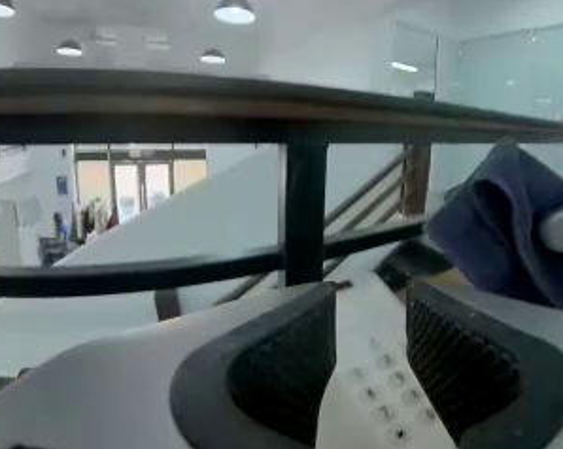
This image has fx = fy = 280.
the spot at column 376, row 117–the black railing at column 142, row 108 distance	0.27 metres
closest between the spot at column 497, row 74 and the black railing at column 142, row 108	The black railing at column 142, row 108
distance camera to the spot at column 308, row 176	0.39 metres
distance between the spot at column 497, row 74 and the spot at column 473, row 100	0.70 metres
the spot at column 511, row 91 camera depth	3.27 metres
depth reading for the spot at column 238, row 114	0.29 metres
camera depth of the spot at column 376, row 117	0.34 metres
